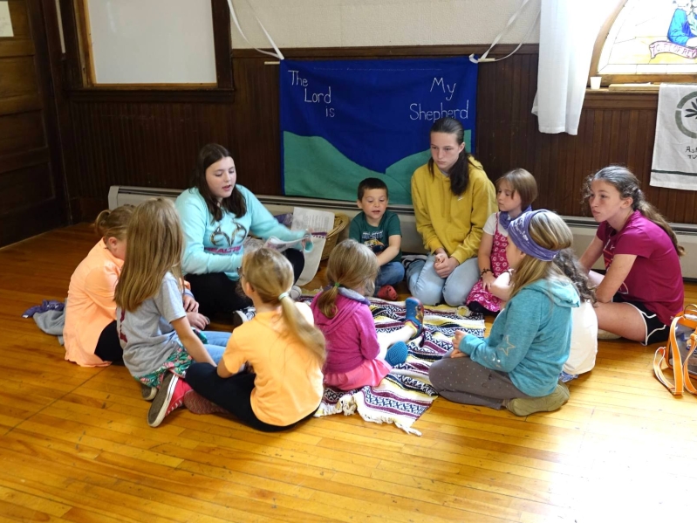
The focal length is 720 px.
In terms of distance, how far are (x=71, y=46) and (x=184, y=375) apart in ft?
10.3

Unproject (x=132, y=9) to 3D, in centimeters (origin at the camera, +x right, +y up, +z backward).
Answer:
(-138, 161, -462)

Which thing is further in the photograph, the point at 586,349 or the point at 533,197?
the point at 533,197

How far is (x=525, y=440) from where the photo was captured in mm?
2364

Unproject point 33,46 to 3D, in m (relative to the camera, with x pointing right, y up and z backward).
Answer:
(-2.05, 1.40, -4.71)

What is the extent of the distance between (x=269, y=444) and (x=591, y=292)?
4.42 ft

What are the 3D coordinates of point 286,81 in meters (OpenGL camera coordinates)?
(-0.37, 1.06, -4.26)

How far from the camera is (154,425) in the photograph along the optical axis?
8.29 feet

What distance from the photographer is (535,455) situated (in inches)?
89.7

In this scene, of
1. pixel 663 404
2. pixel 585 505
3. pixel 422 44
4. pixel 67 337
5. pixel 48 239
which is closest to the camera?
pixel 585 505

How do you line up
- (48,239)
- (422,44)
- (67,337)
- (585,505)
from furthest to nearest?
1. (48,239)
2. (422,44)
3. (67,337)
4. (585,505)

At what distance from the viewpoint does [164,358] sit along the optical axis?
2.66 meters

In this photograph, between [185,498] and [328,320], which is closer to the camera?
[185,498]

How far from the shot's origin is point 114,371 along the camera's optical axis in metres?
2.97

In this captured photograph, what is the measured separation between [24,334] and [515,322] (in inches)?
88.7

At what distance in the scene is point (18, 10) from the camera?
4574 millimetres

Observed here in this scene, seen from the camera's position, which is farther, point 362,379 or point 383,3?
point 383,3

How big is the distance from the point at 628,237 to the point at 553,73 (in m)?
1.01

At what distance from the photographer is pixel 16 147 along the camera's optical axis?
4661 mm

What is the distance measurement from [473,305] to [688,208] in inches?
51.0

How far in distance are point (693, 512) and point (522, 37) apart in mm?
2547

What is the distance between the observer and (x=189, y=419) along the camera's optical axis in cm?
257

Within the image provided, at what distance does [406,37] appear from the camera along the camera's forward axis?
3.95 metres
